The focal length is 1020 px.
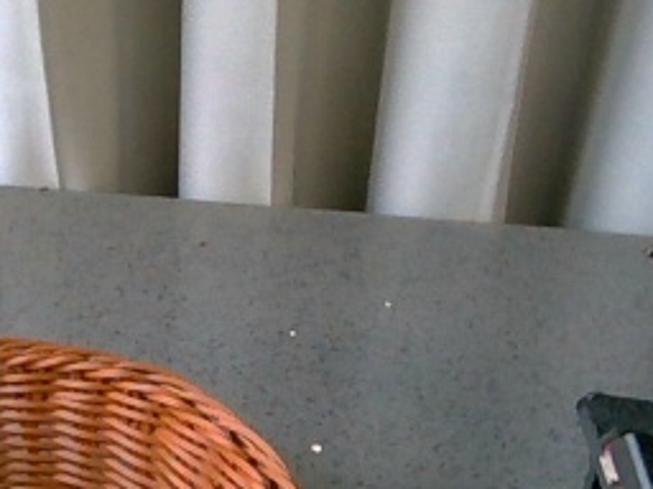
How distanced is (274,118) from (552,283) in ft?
0.629

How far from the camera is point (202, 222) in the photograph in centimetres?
65.6

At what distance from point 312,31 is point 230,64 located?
2.12 inches

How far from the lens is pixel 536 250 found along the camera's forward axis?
0.660m

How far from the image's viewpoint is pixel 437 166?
2.189 ft

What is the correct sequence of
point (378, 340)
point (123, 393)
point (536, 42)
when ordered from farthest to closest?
point (536, 42) → point (378, 340) → point (123, 393)

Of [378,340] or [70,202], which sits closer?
[378,340]

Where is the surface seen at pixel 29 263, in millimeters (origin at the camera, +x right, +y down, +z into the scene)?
(-177, 11, 592)

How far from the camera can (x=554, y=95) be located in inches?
26.51

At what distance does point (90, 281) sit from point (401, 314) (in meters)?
0.178

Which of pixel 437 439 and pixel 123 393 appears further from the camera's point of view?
pixel 437 439

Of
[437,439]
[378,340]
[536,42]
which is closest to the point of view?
[437,439]

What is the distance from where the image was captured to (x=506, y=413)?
512 mm

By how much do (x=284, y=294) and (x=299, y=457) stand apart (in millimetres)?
142

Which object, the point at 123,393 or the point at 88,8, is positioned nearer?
the point at 123,393

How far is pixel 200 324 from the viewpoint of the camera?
21.73 inches

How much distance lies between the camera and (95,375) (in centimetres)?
38.5

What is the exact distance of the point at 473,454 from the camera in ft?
1.582

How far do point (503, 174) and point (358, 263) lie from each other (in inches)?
4.52

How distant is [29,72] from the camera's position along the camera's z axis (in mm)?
610

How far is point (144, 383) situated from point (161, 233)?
0.268m

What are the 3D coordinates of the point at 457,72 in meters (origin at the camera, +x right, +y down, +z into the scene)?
(0.076, -0.102, 0.632)

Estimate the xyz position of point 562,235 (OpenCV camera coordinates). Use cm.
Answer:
(14.8, -0.5, 68.5)
